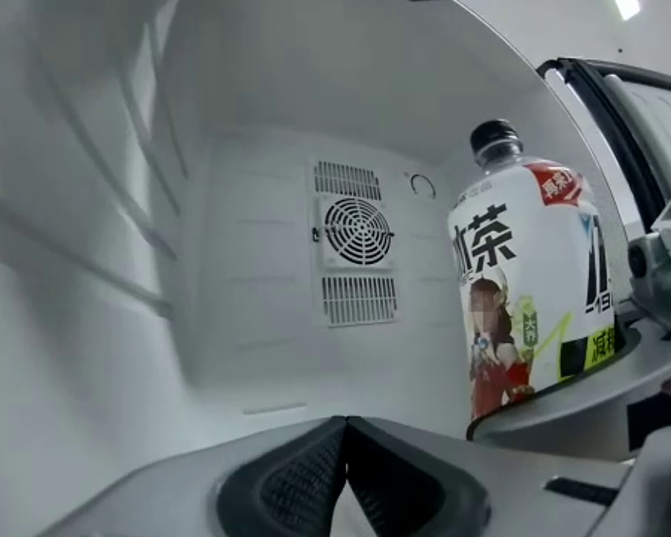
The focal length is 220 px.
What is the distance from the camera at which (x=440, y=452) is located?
0.06 metres

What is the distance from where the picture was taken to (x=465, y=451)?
0.183 ft

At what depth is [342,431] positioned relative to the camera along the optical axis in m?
0.08

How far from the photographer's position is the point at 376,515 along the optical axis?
0.06m

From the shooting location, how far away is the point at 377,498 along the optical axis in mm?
61

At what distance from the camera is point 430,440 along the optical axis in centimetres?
6.5

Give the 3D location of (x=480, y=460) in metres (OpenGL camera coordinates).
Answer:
(0.050, -0.063, -0.051)

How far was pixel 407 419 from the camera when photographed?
214mm

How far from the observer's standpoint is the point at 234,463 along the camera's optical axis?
0.183 feet

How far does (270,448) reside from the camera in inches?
2.54
